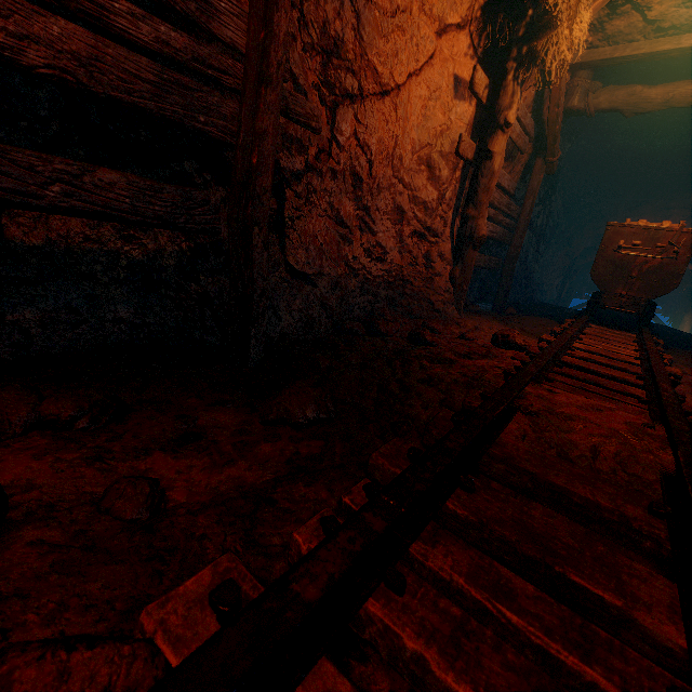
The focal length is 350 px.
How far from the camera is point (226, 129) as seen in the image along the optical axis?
2068 mm

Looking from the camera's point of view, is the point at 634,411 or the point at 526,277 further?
the point at 526,277

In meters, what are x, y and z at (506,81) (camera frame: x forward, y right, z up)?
(4.25, 1.97, 3.24)

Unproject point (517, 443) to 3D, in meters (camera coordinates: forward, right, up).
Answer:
(1.48, 0.73, -0.42)

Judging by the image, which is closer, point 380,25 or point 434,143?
point 380,25

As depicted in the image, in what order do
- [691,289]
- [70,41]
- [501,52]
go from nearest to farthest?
[70,41], [501,52], [691,289]

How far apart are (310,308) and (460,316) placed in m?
2.77

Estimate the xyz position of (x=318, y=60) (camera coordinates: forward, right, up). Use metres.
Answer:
(2.76, -0.22, 2.28)

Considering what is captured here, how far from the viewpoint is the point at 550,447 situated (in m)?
1.50

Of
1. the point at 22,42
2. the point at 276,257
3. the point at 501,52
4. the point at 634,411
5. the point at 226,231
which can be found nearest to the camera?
the point at 22,42

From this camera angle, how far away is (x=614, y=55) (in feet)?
17.2

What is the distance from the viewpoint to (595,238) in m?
13.1

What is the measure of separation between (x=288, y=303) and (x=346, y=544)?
2460 mm

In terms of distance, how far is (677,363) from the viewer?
483cm

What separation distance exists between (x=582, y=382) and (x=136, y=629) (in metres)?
2.83

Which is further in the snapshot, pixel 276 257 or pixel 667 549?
pixel 276 257

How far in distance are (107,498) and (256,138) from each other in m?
1.88

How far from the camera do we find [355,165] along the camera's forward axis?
3.36 m

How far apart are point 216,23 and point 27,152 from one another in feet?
3.93

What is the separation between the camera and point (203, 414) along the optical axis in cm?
177

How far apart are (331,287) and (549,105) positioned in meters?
5.20

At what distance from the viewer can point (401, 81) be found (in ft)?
11.3

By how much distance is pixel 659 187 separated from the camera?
9844 mm
